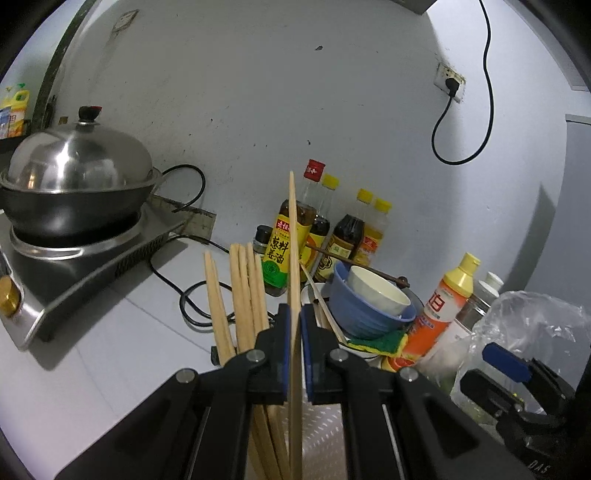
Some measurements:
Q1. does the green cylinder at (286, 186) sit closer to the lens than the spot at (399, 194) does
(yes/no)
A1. This image doesn't seem to have a green cylinder in it.

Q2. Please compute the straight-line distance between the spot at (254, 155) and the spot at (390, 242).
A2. about 0.380 meters

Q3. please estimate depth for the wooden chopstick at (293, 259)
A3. about 0.153 meters

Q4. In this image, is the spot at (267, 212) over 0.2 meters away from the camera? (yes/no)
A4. yes

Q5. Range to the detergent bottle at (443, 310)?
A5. about 0.259 meters

